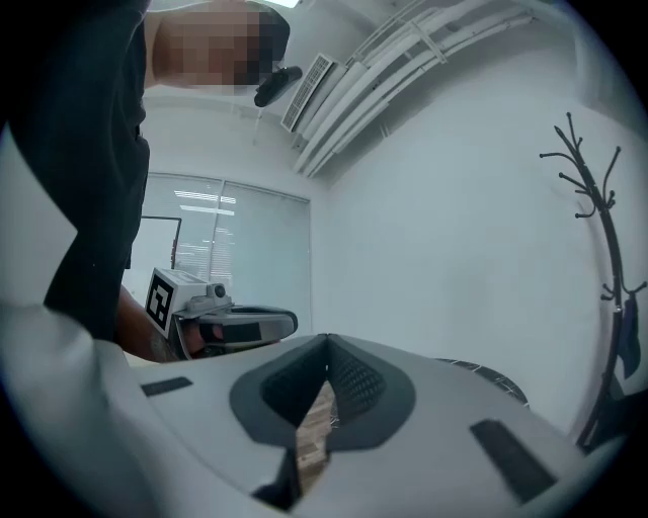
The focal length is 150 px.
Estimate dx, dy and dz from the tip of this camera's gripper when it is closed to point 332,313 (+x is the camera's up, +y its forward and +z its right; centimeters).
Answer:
(-58.8, 161.8, 8.5)

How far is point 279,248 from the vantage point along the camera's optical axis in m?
1.657

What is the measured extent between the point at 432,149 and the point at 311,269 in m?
1.670

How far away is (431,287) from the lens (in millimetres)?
914

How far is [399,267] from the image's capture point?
1.138 m

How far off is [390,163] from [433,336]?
149.7 cm

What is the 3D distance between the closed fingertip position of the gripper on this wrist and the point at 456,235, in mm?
1121

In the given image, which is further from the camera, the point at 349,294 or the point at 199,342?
the point at 349,294

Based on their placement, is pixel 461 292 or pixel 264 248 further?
pixel 264 248

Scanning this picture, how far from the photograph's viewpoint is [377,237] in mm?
1343

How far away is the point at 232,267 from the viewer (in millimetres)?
1375

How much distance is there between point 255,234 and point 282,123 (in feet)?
4.206

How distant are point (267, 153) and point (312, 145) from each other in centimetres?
66.1

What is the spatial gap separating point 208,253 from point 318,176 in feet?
5.691

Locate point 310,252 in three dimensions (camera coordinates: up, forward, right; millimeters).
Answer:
(72, 1823, -187)

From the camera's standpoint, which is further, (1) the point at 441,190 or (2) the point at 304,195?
(2) the point at 304,195

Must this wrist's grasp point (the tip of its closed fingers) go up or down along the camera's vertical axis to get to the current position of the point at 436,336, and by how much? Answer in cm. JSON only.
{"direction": "down", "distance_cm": 47.1}

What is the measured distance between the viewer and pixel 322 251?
6.214 feet

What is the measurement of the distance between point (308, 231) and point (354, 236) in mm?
608

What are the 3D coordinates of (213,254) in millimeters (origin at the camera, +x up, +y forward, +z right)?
(39, 1299, -1103)

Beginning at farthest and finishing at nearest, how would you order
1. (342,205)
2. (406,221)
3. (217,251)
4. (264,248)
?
1. (342,205)
2. (264,248)
3. (217,251)
4. (406,221)

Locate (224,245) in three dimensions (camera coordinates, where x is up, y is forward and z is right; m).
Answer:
(0.131, 1.365, -1.018)

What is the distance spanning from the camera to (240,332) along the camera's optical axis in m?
0.139

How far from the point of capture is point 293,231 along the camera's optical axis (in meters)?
1.769

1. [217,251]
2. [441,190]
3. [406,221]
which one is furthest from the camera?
[217,251]

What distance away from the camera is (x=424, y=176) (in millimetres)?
984

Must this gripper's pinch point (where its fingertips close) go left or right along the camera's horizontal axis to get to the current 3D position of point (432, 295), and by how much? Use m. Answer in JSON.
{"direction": "right", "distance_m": 0.734}
